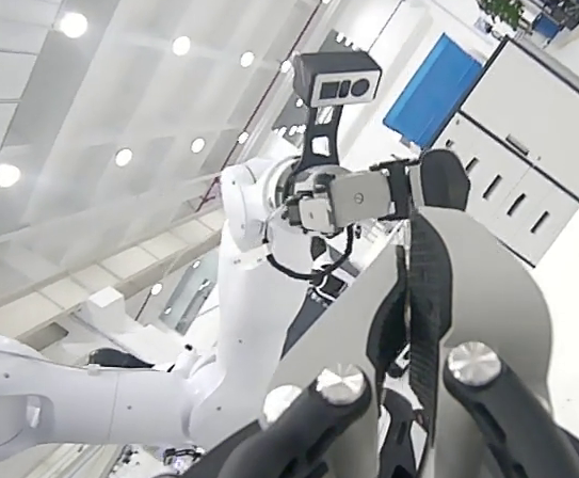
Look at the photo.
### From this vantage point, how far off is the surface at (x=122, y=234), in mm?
around 5997 millimetres

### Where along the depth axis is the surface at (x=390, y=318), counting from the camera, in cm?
around 10.6 centimetres

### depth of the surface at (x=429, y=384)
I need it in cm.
around 10.6 centimetres

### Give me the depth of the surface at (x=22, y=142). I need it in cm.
around 421.9 centimetres

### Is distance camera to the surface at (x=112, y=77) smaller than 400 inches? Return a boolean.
true

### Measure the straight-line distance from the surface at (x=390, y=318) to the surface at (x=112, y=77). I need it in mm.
around 4765 millimetres

